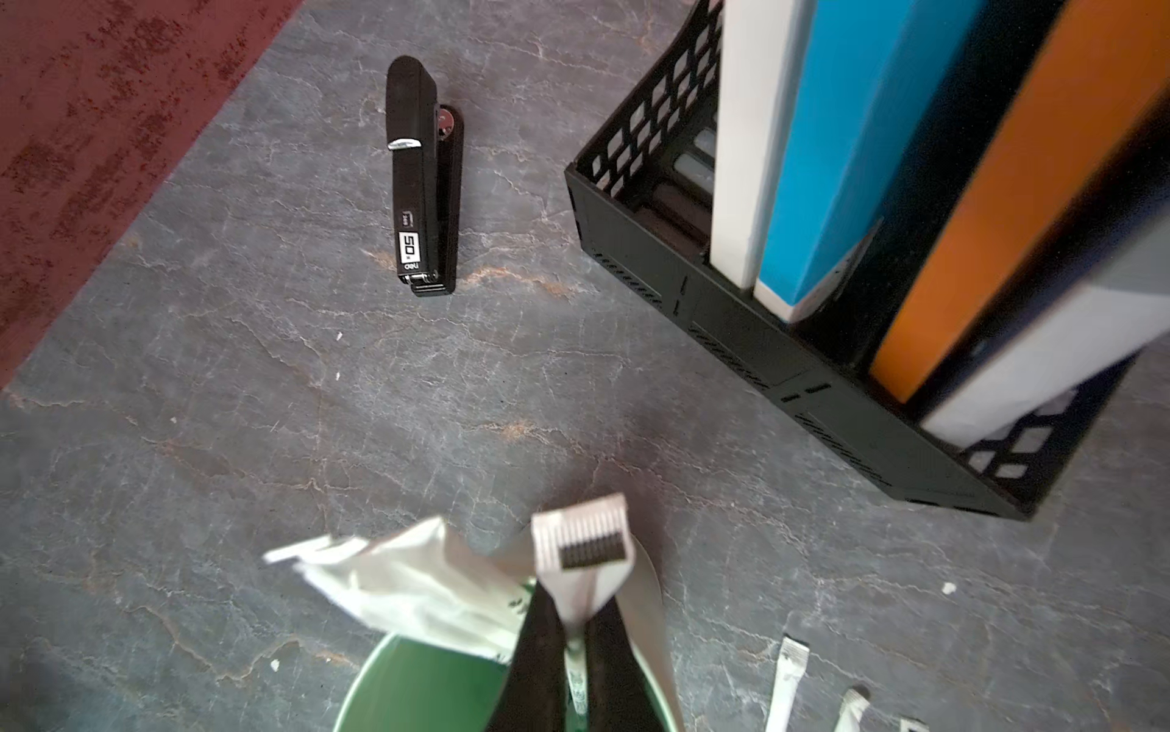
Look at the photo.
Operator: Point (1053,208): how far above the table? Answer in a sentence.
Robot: Measured up from the table, point (1053,208) is at 18.2 cm.
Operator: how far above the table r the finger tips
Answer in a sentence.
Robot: The tool tip's height over the table is 17.7 cm.
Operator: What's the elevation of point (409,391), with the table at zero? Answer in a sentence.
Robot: Point (409,391) is 0.0 cm above the table.
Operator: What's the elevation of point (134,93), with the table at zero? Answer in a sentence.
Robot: Measured up from the table, point (134,93) is at 1.7 cm.
